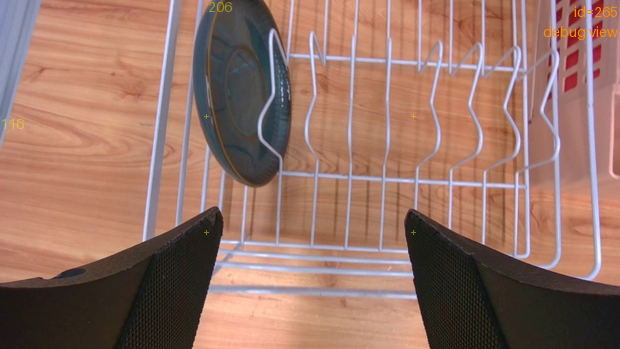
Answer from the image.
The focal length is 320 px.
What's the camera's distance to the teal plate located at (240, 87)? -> 0.218 m
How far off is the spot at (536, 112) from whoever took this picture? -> 0.304 m
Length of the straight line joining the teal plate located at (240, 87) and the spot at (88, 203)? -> 0.196 m
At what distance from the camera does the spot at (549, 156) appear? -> 0.281 m
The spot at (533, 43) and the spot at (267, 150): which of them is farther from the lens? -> the spot at (533, 43)
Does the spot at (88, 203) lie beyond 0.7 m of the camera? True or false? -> false
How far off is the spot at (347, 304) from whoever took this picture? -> 0.289 m
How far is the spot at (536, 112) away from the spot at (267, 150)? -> 0.263 m
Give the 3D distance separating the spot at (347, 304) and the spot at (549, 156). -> 0.227 m
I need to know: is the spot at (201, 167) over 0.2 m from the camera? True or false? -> true
